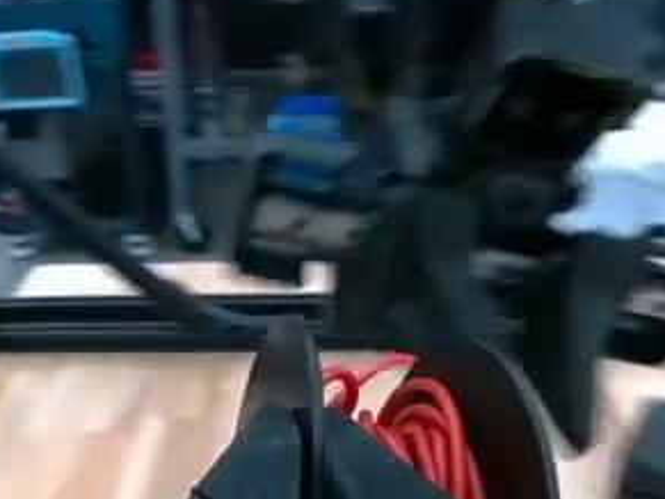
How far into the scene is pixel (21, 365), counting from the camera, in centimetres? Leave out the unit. 62.4
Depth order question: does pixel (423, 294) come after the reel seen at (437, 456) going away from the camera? Yes.
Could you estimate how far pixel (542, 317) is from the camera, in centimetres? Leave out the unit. 26.4
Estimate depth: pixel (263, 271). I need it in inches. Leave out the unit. 10.9
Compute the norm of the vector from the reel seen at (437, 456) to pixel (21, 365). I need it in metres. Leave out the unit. 0.579
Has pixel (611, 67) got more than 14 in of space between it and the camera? No.
